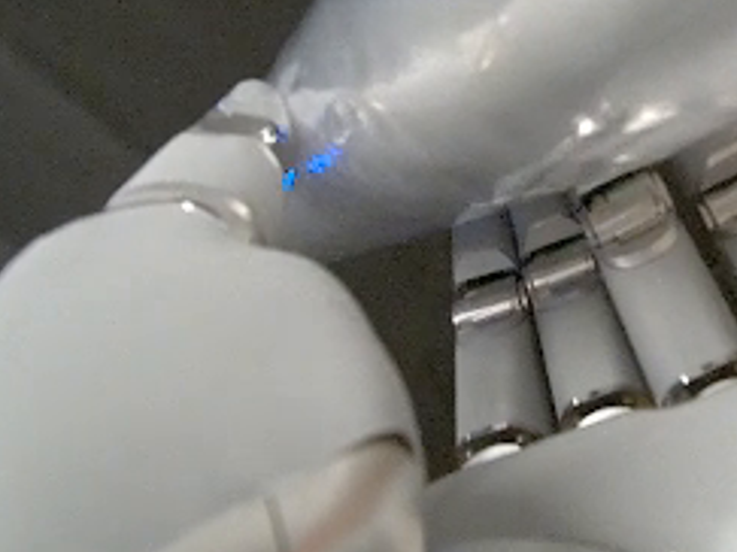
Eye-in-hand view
Calculate the distance from pixel x=110, y=177 to pixel x=201, y=31. Give it in metres.

0.122 m

How much more distant from the viewpoint is pixel x=13, y=22 than pixel x=723, y=541 (metres)?

0.445 m

Work out how far pixel x=110, y=177 is from the camera's viewpoint. Give it in metres.

0.466 m

Estimate the distance between the camera and pixel x=125, y=7. Give it in metres.

0.514 m

Please estimate how far pixel x=125, y=7 lies from pixel x=723, y=541. Give it in metres.

0.536 m

